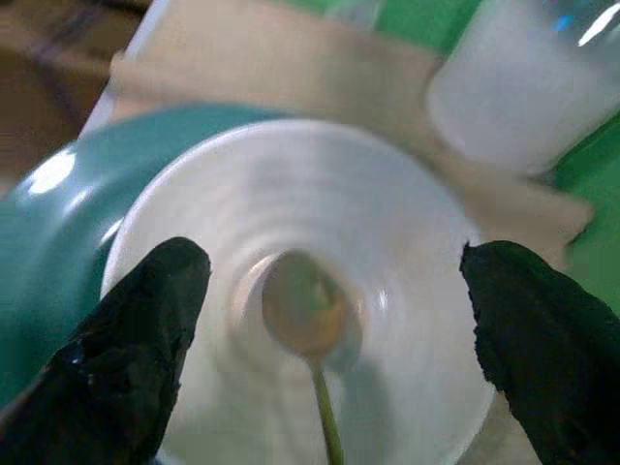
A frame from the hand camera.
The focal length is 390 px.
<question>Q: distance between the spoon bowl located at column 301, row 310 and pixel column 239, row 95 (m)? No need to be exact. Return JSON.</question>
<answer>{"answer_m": 0.15}</answer>
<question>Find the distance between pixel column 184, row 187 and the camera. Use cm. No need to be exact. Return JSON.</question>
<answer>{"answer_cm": 16}</answer>
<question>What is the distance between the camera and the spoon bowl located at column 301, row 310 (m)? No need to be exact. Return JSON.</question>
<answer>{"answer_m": 0.19}</answer>
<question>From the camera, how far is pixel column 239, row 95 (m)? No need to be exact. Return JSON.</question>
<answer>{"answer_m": 0.26}</answer>
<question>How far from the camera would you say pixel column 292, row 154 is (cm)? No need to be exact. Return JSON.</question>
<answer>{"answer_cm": 17}</answer>
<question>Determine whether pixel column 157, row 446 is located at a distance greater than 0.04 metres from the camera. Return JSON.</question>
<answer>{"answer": true}</answer>
